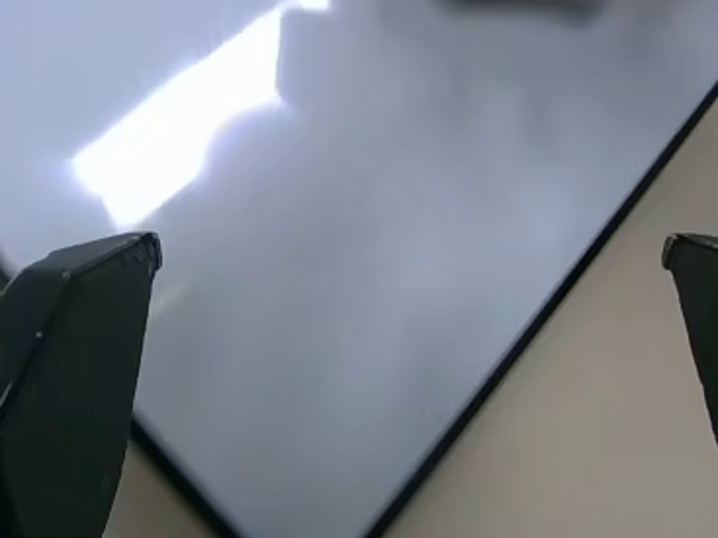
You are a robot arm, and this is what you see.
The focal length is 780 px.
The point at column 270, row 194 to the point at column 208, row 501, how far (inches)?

Approx. 2.7in

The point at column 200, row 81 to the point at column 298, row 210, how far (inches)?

Approx. 1.5in

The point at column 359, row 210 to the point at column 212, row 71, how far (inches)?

Approx. 2.0in

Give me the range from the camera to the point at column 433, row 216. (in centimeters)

Approx. 20.5cm

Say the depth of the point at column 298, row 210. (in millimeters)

Approx. 186mm

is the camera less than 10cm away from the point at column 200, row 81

No

